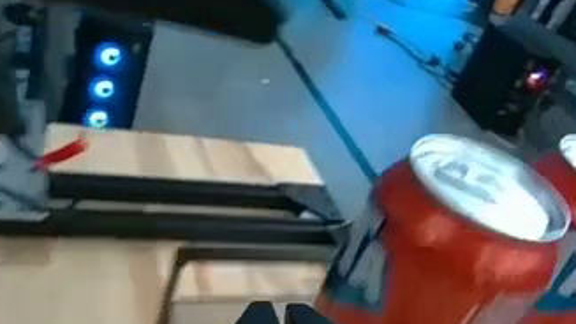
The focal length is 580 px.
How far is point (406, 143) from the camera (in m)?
2.888
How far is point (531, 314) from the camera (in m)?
0.238
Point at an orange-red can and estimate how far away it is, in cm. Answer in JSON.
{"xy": [443, 266], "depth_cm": 17.3}
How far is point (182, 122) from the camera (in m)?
2.438
